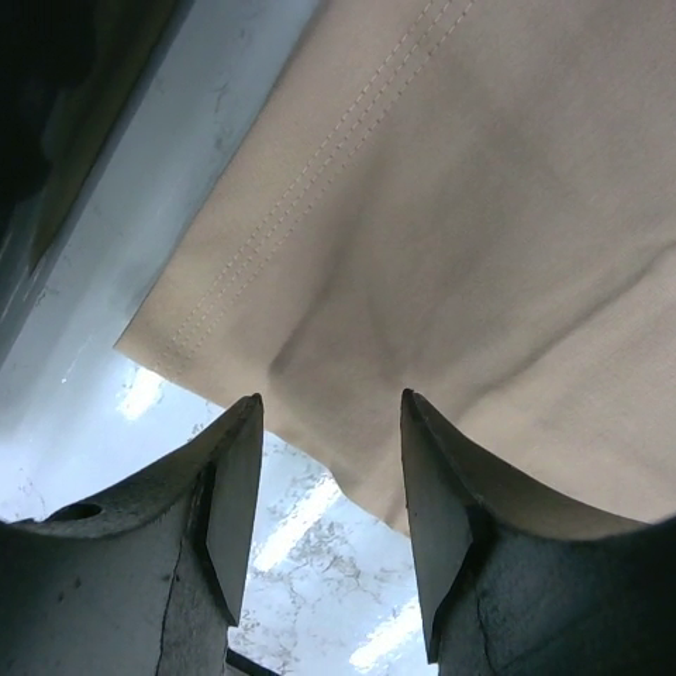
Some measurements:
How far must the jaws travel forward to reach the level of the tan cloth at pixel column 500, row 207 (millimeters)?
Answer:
29 millimeters
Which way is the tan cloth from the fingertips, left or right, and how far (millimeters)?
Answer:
Right by 42 millimeters
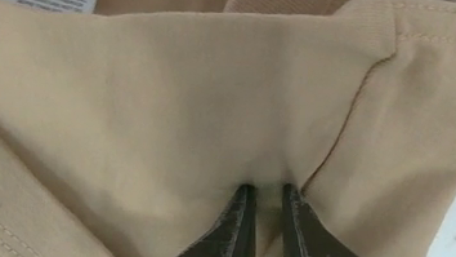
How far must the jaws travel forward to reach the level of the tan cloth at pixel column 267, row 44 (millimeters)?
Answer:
24 millimeters
